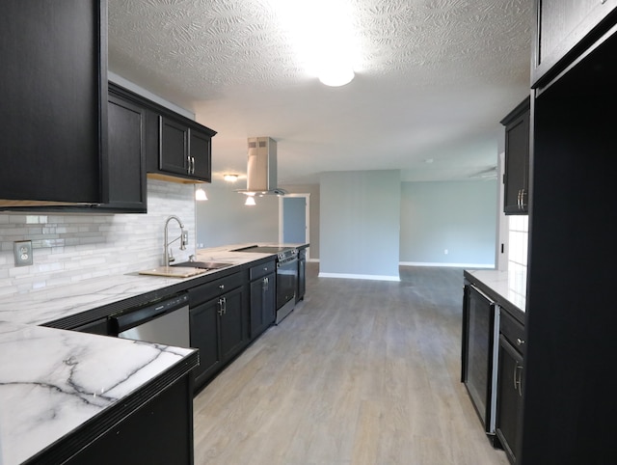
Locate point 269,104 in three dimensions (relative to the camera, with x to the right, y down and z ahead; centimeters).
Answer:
(-36, -118, 292)

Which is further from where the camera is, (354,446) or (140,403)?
(354,446)

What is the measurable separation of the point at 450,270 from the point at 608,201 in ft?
23.9

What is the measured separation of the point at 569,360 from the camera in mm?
1024

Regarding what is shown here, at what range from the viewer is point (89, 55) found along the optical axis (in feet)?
2.30

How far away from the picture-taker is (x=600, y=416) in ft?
3.39

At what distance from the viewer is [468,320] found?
7.62 feet

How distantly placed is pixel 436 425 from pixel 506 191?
167 cm

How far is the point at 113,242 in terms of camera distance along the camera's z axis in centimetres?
238

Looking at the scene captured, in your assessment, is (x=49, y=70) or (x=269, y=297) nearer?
(x=49, y=70)

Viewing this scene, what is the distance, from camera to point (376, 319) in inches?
161

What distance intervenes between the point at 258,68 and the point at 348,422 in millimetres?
2445

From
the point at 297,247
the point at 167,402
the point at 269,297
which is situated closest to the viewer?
the point at 167,402

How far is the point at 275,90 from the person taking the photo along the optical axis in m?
2.58

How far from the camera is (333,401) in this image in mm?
2240

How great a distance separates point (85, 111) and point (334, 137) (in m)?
3.59

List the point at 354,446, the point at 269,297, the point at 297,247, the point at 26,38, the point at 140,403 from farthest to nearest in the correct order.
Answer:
the point at 297,247
the point at 269,297
the point at 354,446
the point at 140,403
the point at 26,38

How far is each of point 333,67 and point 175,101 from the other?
62.0 inches

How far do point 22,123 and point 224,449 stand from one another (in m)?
1.86

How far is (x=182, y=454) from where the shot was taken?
966mm

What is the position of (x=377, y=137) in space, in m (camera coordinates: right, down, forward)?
(0.89, -1.22, 4.04)

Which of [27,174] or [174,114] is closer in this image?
[27,174]

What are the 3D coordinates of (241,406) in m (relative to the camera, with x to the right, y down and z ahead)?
(-0.46, 1.21, 2.18)
